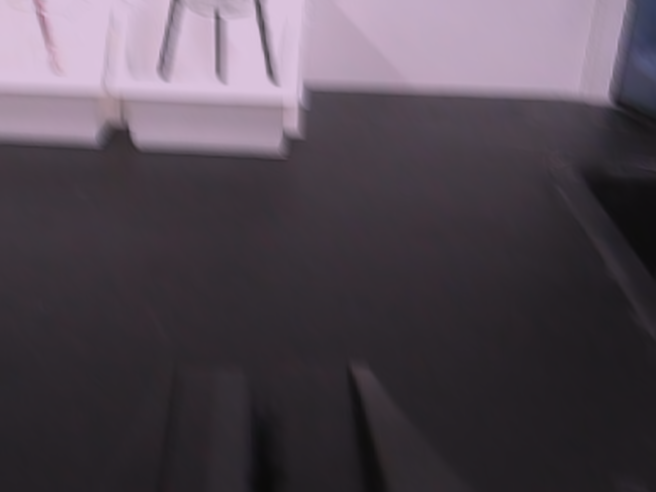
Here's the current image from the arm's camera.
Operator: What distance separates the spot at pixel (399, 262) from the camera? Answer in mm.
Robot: 560 millimetres
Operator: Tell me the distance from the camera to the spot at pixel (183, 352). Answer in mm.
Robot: 449 millimetres
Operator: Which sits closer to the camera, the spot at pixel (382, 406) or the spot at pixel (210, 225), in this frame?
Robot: the spot at pixel (382, 406)
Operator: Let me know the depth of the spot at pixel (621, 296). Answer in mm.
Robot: 540 millimetres
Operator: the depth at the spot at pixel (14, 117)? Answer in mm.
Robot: 694 millimetres
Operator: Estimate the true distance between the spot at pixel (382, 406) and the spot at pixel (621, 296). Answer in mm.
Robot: 463 millimetres
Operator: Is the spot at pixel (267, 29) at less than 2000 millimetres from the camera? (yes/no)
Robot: yes
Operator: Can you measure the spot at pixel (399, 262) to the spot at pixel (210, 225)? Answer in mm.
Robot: 135 millimetres
